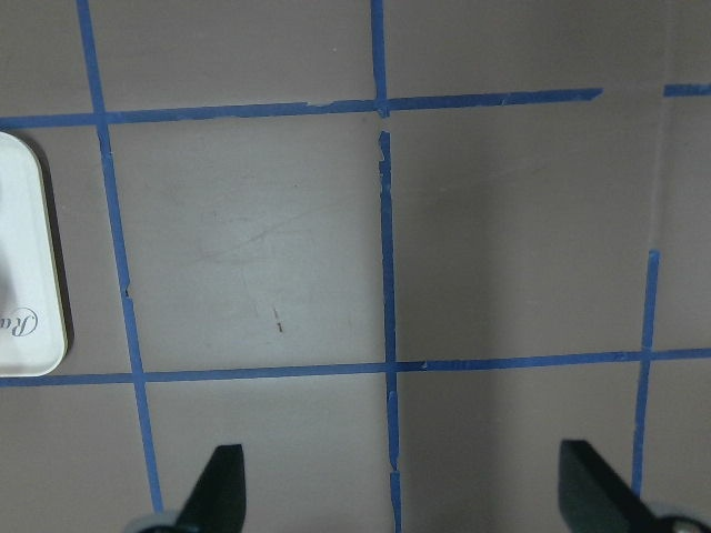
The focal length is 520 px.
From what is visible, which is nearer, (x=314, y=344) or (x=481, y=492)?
(x=314, y=344)

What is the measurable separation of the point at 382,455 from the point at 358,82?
0.353 m

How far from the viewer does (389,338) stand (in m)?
0.484

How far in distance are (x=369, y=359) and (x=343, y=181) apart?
6.63 inches

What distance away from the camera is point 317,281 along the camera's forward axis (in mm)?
472

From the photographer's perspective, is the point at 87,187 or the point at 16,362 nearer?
the point at 87,187

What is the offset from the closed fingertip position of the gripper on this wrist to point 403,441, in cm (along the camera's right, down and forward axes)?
(3.2, 11.3, 34.8)

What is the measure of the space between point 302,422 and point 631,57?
439mm

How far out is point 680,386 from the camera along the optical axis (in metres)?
0.496

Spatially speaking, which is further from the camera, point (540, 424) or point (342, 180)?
point (540, 424)

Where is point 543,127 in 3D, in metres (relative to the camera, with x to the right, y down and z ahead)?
(0.158, -0.121, 0.440)

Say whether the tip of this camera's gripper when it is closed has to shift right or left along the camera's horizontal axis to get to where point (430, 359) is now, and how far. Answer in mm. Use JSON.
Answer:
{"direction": "right", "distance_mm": 56}

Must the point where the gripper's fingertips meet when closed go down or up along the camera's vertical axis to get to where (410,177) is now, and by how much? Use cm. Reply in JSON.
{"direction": "up", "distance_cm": 13.8}

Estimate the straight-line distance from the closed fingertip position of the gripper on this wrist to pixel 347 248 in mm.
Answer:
315

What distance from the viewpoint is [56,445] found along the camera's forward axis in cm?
51.0

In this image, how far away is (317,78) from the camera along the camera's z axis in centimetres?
43.2

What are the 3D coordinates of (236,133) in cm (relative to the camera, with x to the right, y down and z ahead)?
(-10.5, -11.6, 44.2)

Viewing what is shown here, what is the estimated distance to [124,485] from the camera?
1.708ft

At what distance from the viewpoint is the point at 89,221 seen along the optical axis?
1.507 feet

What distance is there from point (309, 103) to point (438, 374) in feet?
0.900

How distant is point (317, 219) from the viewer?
0.459 meters

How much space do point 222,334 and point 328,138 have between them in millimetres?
206

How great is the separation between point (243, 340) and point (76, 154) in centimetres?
21.9

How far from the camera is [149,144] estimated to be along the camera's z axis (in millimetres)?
444

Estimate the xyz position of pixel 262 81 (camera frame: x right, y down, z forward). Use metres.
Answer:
(-0.080, -0.157, 0.432)
